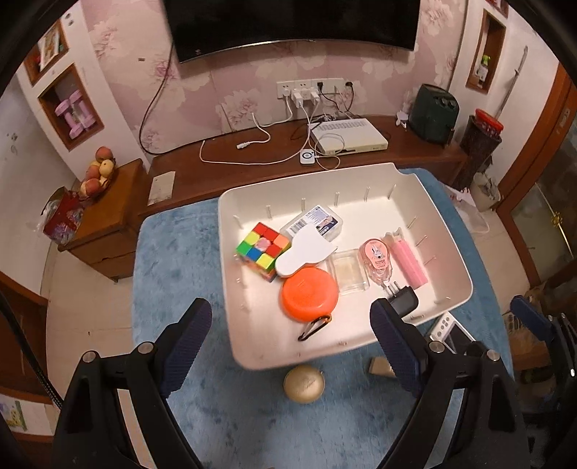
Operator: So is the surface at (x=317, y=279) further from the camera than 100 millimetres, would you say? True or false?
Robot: True
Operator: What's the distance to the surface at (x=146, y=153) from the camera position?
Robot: Approximately 966 millimetres
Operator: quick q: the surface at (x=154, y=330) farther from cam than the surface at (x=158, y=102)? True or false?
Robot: False
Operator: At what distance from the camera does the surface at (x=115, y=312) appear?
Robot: Approximately 950 millimetres
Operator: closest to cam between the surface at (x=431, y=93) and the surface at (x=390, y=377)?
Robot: The surface at (x=390, y=377)
